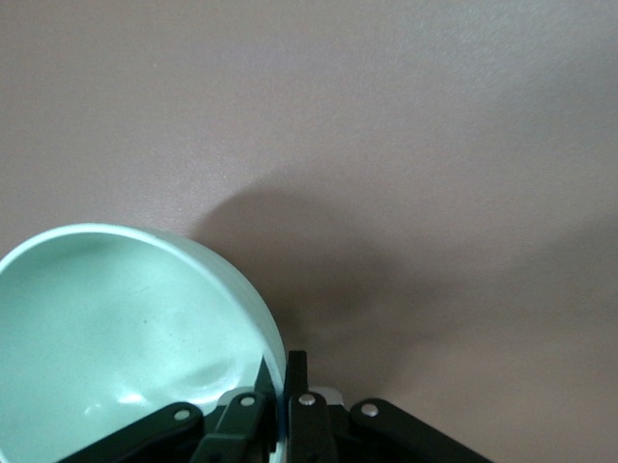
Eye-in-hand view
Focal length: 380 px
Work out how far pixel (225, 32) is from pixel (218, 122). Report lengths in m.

About 0.043 meters apart.

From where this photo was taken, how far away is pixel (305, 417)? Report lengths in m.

Around 0.106 meters.

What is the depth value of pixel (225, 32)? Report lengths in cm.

About 18.1 centimeters.

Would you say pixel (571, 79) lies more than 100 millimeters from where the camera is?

yes

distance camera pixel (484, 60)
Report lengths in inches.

It's roughly 6.3 inches from the lens.

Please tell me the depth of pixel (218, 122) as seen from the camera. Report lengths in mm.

190 millimeters from the camera.

